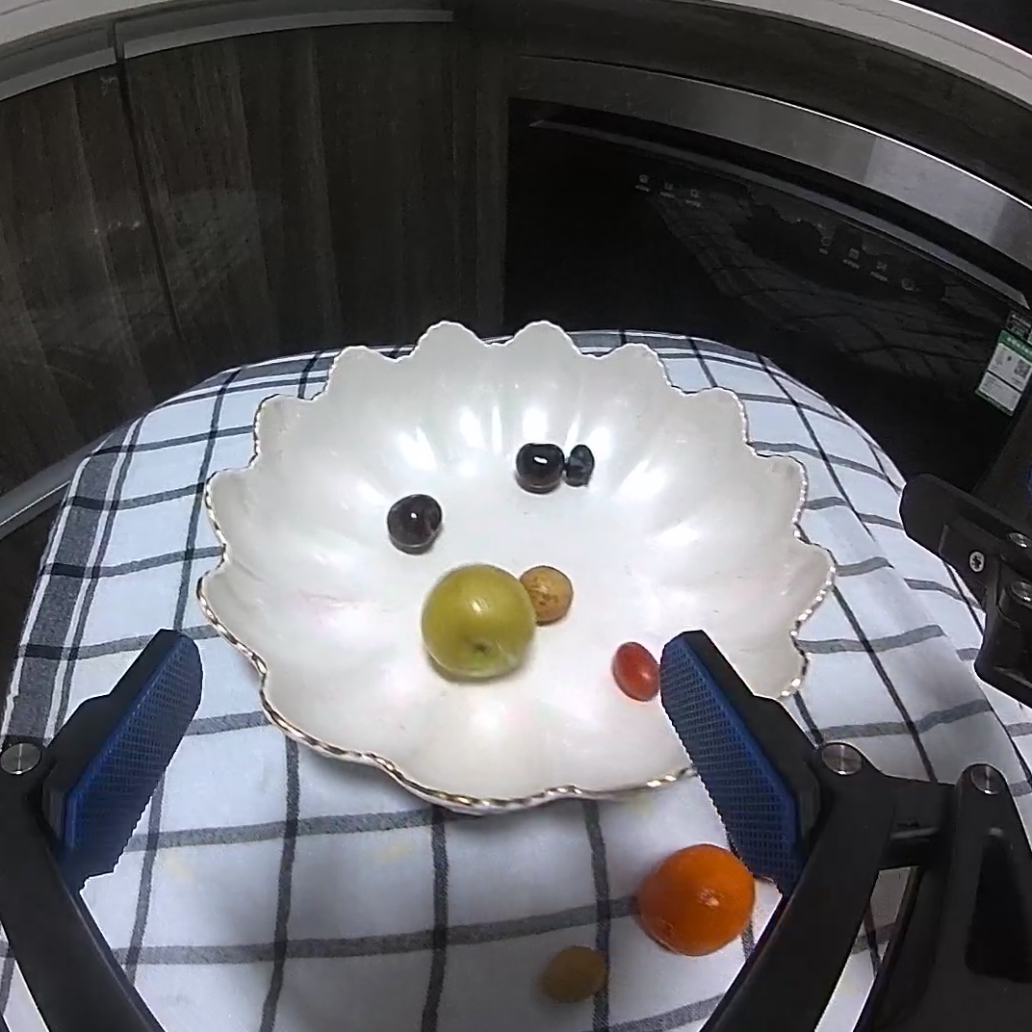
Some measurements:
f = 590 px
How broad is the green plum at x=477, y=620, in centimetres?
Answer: ~4.7 cm.
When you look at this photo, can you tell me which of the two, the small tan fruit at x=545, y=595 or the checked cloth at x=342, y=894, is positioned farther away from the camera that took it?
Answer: The small tan fruit.
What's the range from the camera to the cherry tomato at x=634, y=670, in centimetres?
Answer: ~23.6 cm.
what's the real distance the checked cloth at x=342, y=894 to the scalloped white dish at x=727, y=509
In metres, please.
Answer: ~0.263 m.
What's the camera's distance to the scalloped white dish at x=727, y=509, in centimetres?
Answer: ~28.9 cm.
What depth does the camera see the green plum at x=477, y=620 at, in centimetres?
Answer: ~22.5 cm.
